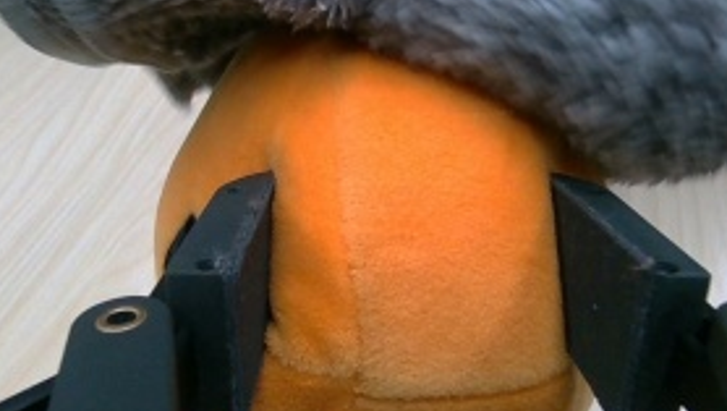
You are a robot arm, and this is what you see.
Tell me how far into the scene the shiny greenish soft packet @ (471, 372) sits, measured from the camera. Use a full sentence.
I can't spot any shiny greenish soft packet.

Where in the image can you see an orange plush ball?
(393, 284)

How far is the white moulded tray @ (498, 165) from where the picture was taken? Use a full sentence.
No white moulded tray in view, so I can't say.

